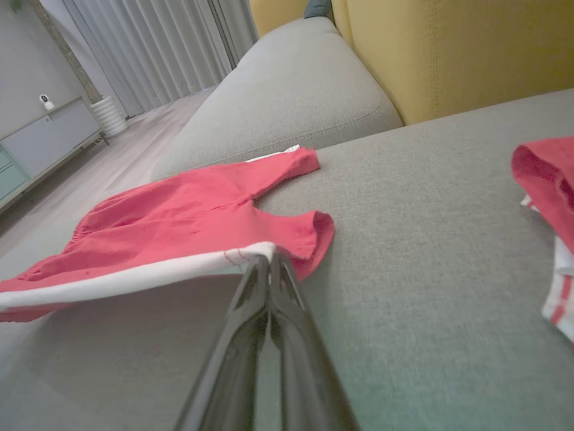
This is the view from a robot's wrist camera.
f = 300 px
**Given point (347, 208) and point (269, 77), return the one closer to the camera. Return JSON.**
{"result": "point (347, 208)"}

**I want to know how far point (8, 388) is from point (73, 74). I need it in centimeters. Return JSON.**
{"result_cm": 379.8}

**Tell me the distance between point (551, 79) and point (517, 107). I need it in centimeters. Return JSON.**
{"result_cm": 16.3}

